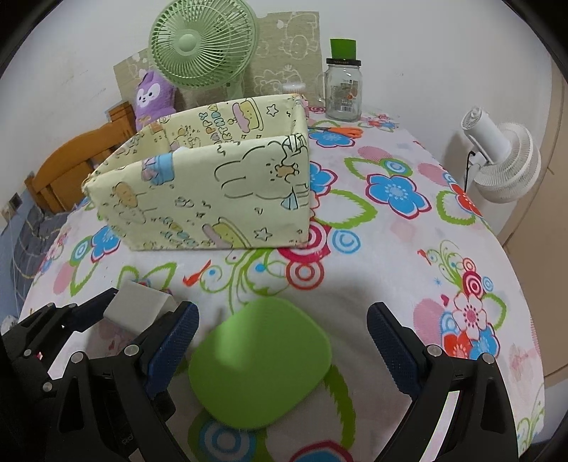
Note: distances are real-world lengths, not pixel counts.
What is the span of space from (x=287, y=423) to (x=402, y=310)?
11.0cm

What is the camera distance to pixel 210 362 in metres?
0.121

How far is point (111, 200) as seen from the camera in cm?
13.5

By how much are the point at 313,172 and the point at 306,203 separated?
13.6 cm

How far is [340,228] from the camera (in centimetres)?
19.6

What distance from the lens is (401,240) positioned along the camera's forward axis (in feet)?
0.588

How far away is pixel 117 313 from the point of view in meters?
0.115

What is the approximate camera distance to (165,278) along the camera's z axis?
6.97 inches

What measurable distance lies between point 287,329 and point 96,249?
0.271 metres

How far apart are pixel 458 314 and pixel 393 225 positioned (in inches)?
4.14

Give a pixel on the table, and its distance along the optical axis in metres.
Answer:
(408, 269), 0.159 metres

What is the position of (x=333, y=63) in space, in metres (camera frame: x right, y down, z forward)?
(0.101, -0.352, 0.312)

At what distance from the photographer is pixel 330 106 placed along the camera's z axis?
387 millimetres

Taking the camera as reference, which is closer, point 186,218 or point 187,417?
point 187,417

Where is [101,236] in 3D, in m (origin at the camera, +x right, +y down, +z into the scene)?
(-0.257, -0.011, 0.233)

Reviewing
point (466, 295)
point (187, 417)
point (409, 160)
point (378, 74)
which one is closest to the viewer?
point (187, 417)

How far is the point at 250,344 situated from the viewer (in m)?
0.128

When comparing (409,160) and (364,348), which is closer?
(364,348)
